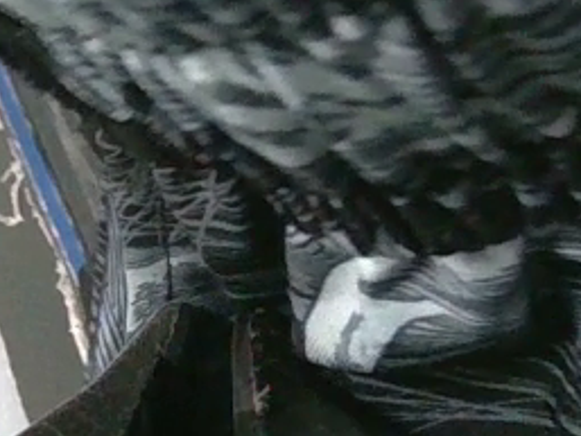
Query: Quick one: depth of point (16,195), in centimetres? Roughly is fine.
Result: 24 cm.
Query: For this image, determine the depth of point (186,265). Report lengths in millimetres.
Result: 131 mm.
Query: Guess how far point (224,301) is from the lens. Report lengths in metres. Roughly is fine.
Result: 0.13 m.
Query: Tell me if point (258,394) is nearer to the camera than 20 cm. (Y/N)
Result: Y.
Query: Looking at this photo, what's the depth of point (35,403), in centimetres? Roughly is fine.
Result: 25 cm.
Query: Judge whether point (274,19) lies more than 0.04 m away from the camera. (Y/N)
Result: Y.
